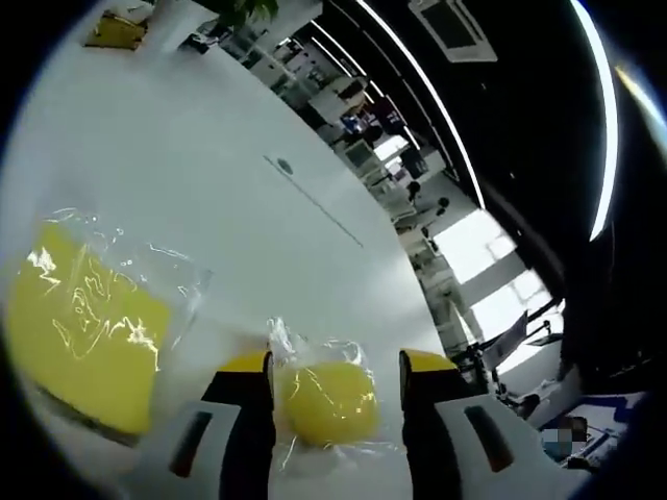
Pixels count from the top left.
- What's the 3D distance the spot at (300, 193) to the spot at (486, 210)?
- 599.4 centimeters
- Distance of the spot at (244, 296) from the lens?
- 17.2 centimeters
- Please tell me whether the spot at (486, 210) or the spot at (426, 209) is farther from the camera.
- the spot at (486, 210)
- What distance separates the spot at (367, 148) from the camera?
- 234.3 centimeters
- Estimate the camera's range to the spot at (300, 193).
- 37.9 centimeters
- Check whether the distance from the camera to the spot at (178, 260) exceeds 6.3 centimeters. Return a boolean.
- true
